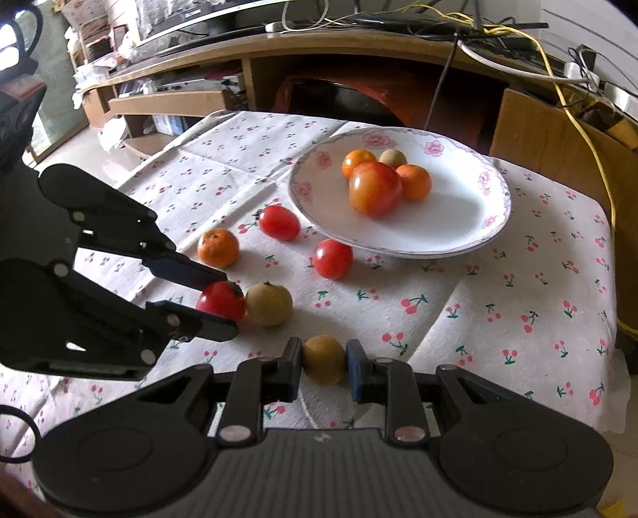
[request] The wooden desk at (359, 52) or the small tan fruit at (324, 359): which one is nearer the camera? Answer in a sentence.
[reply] The nearer to the camera, of the wooden desk at (359, 52) and the small tan fruit at (324, 359), is the small tan fruit.
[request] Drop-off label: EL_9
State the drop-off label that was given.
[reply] The drop-off label is EL_9.
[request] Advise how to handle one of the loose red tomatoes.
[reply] Grip it gently around its sides so it doesn't get squashed or roll away.
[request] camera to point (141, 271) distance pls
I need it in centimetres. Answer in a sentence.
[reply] Relative to the camera, point (141, 271) sits at a depth of 23.2 cm.
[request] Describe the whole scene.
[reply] A table covered with a white cloth printed with small cherries holds a white plate and several small round fruits or tomatoes in red, orange and tan. Some of them are on the plate and others lie loose on the cloth. Black gripper jaws reach in from the left and the bottom, and a curved wooden desk with cables stands behind.
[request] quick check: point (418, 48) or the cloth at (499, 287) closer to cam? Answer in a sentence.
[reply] Comparing how far point (418, 48) and the cloth at (499, 287) are from the camera, the nearer is the cloth at (499, 287).
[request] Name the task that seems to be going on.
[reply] Placing small fruits onto a plate
